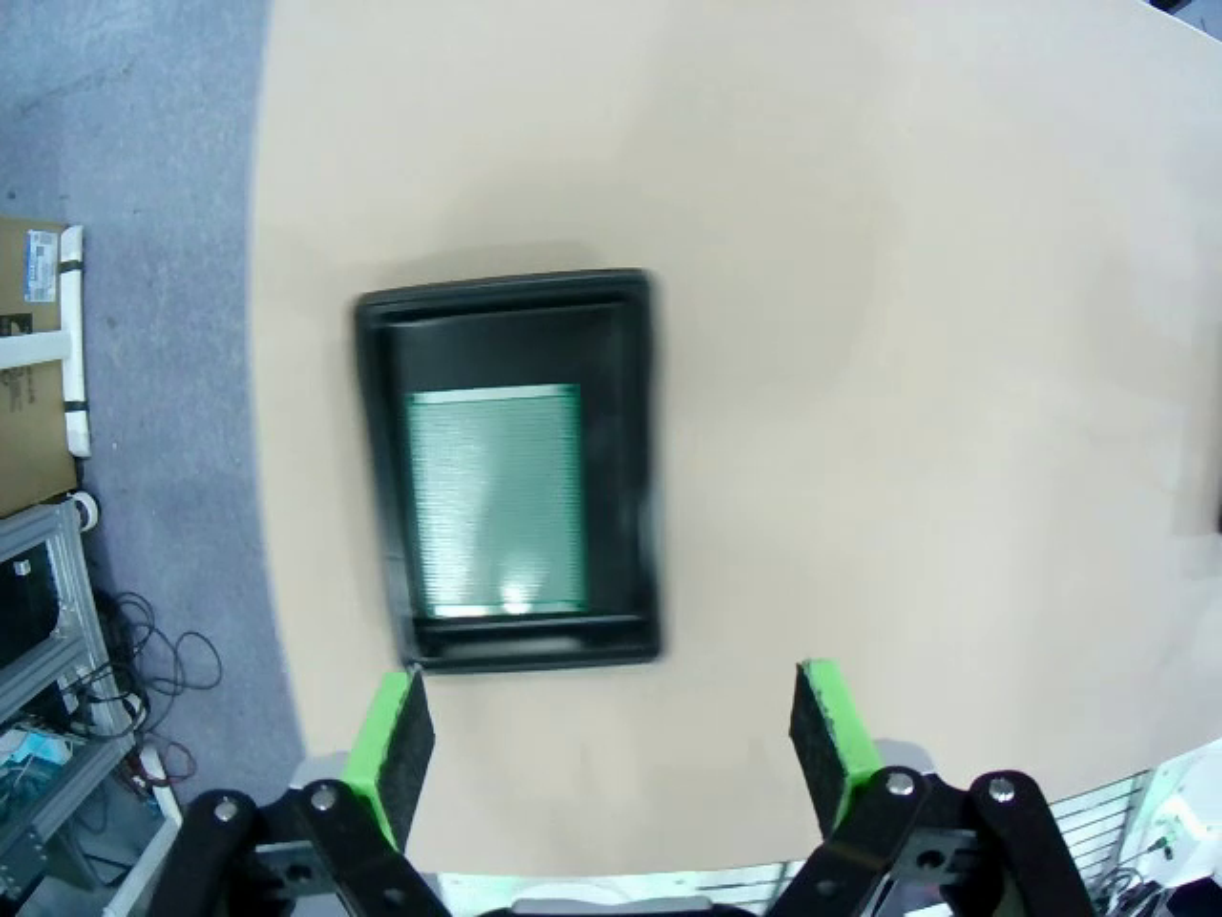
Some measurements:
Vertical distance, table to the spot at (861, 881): 27.1cm.
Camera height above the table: 33.1cm.
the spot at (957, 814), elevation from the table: 25.9cm.
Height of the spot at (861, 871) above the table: 26.9cm.
